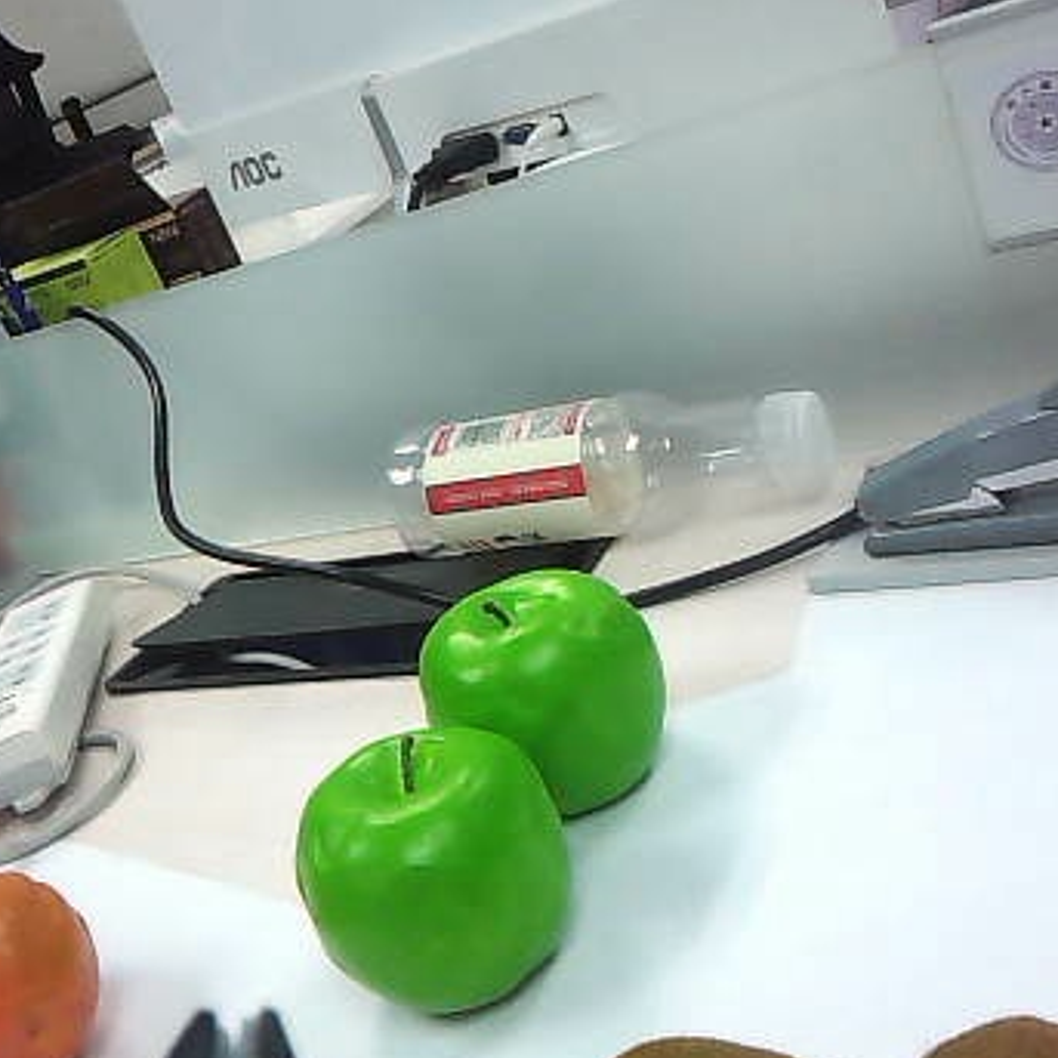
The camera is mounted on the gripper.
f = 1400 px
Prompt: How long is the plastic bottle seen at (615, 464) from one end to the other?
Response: 20.7 cm

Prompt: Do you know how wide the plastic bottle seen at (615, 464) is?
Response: 6.1 cm

